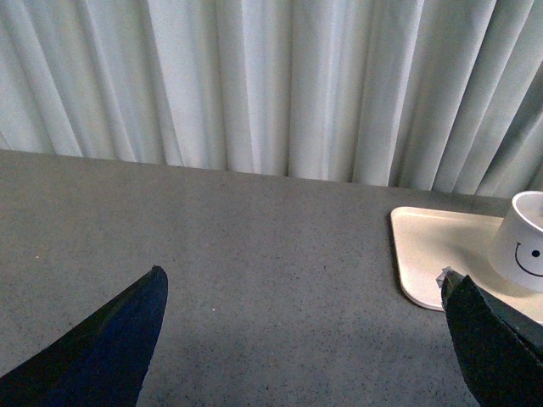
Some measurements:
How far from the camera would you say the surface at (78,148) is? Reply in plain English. 30.5 in, roughly.
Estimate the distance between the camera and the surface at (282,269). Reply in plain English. Close to 18.5 in.
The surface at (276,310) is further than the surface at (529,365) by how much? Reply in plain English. 13.2 in, approximately.
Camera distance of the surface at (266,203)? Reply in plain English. Depth: 24.6 in.
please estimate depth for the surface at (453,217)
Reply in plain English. Roughly 23.0 in.
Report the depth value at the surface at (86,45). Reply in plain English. Estimated at 24.5 in.
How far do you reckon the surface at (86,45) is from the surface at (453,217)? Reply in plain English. The distance is about 28.8 in.
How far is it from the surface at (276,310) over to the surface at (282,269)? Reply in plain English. The distance is about 3.0 in.
